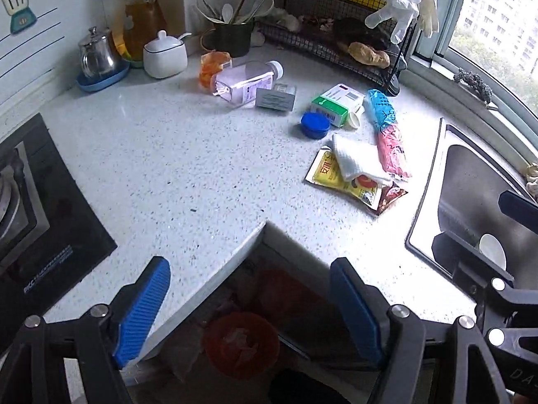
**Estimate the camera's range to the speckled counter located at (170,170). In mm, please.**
325 millimetres

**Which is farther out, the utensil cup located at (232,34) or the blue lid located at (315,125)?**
The utensil cup

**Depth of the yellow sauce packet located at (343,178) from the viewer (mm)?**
310 millimetres

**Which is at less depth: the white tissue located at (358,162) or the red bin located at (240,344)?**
The white tissue

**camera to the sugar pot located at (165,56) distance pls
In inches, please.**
17.0 inches

